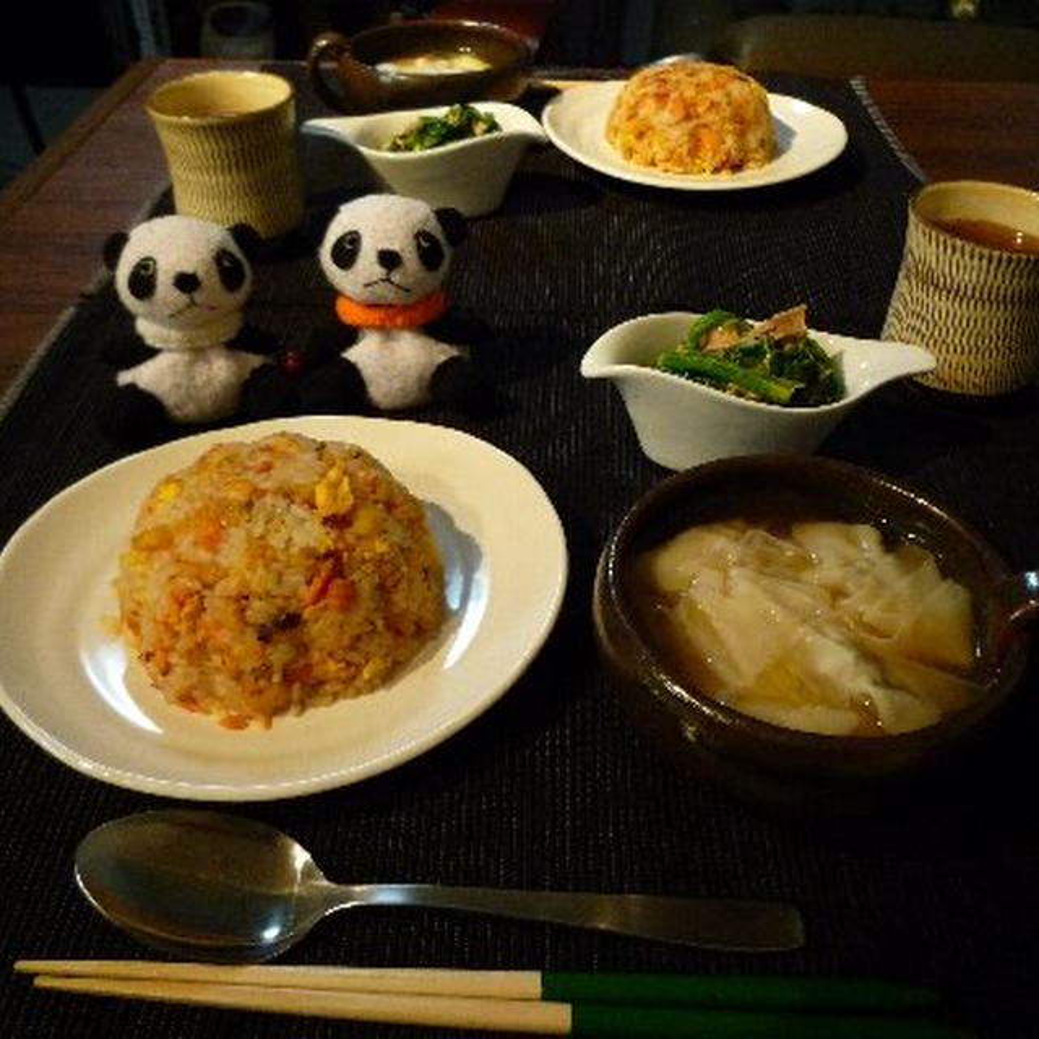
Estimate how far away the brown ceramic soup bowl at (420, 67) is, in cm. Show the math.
Edges: (309, 74), (533, 54)
True size ≈ 13.7 cm
Apparent size = √((533 − 309)² + (74 − 54)²) = 225 px
Focal length ≈ 1200 px
Depth = focal length × true size ÷ apparent size = 1200 × 13.7 ÷ 225 = 73.1 cm
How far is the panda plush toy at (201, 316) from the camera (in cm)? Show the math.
Edges: (176, 213), (176, 437)
True size ≈ 8.9 cm
Apparent size = 437 − 213 = 224 px
Depth = focal length × true size ÷ apparent size = 1200 × 8.9 ÷ 224 = 47.7 cm
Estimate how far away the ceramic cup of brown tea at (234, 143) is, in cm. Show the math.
Edges: (265, 71), (265, 239)
True size ≈ 8.3 cm
Apparent size = 239 − 71 = 168 px
Depth = focal length × true size ÷ apparent size = 1200 × 8.3 ÷ 168 = 59.3 cm
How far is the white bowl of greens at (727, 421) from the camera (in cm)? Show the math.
Edges: (580, 368), (934, 368)
True size ≈ 13.3 cm
Apparent size = 934 − 580 = 354 px
Depth = focal length × true size ÷ apparent size = 1200 × 13.3 ÷ 354 = 45.1 cm
